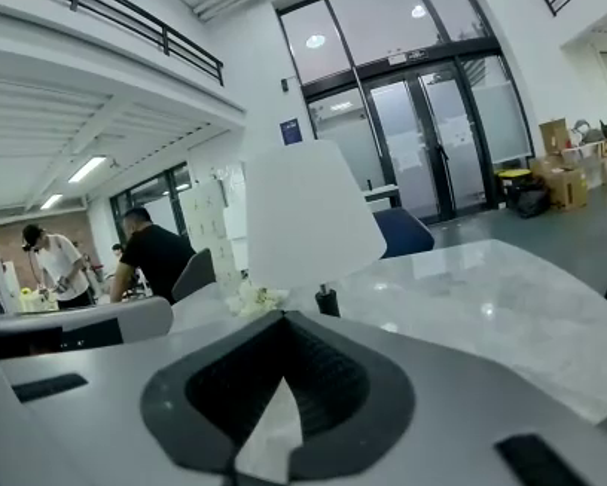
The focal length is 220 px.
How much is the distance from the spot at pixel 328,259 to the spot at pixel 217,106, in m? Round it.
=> 3.37 meters.
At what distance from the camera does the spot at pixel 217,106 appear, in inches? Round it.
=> 106 inches.
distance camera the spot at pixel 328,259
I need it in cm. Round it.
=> 27 centimeters.
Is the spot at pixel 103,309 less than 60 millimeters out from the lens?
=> No.
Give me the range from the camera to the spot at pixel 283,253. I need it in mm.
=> 278 millimeters.
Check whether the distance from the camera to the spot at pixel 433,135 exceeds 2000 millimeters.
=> Yes.
